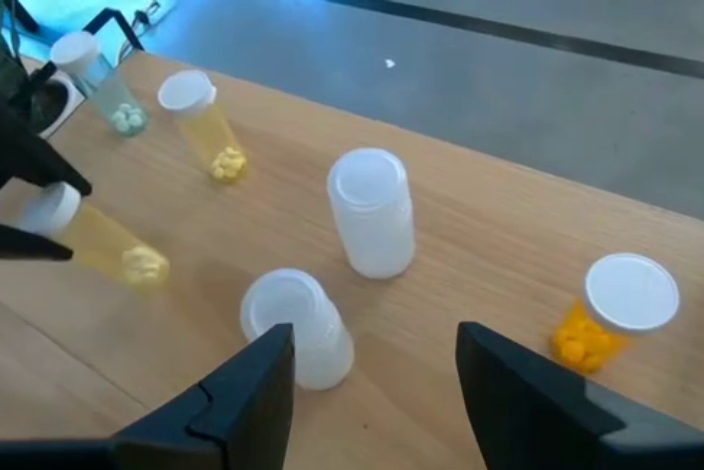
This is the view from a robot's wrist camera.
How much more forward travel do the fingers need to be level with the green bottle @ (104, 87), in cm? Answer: 20
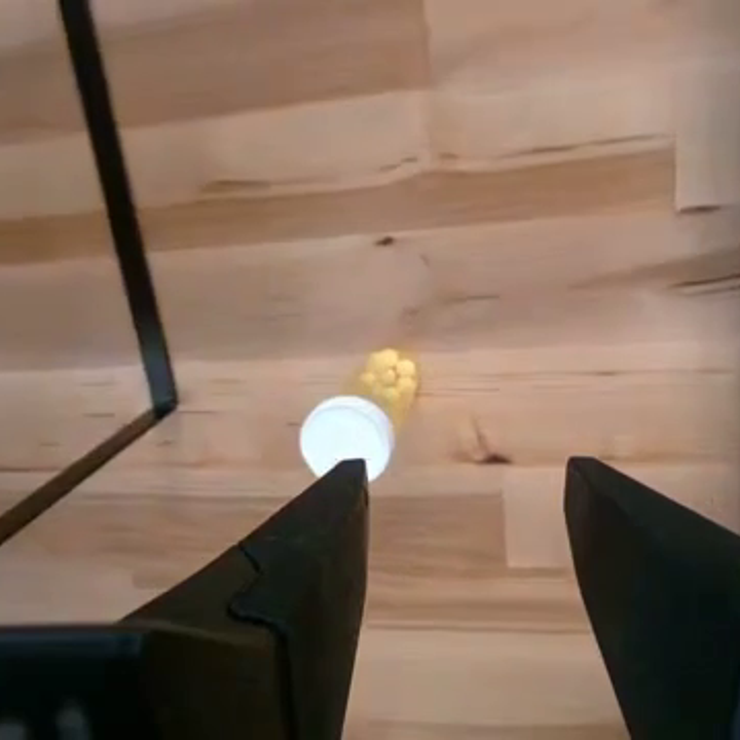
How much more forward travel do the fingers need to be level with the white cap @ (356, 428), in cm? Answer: 8
